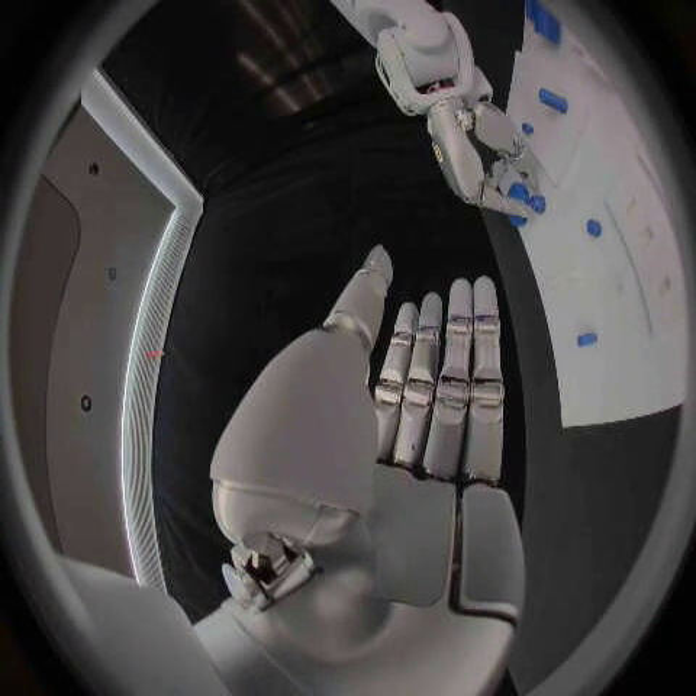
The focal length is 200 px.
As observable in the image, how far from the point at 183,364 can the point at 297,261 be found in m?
0.82

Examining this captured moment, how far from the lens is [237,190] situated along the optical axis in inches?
43.13

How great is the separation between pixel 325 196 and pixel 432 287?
2.114 feet

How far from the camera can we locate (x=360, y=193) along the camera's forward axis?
84.1 centimetres

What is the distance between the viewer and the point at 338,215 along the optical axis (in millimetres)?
841

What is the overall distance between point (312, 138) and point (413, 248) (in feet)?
3.30

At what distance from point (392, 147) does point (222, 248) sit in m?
1.10

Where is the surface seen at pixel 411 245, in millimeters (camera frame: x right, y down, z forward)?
(239, -328, 733)

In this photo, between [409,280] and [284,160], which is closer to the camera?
[409,280]

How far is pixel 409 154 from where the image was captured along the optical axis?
32.99 inches

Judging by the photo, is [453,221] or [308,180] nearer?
[453,221]

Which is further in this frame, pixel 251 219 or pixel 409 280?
pixel 251 219

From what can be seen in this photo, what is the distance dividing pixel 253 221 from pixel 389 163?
0.80 meters

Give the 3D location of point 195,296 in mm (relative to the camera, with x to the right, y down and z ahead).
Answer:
(-958, -254, 976)

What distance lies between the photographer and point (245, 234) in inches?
38.02

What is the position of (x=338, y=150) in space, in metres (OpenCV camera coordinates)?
(-0.075, -0.938, 0.947)

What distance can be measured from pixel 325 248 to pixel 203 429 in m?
0.91

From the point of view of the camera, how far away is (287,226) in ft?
2.94

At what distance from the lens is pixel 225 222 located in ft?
3.44

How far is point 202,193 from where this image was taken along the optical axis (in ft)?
3.65

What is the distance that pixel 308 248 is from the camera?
0.84m
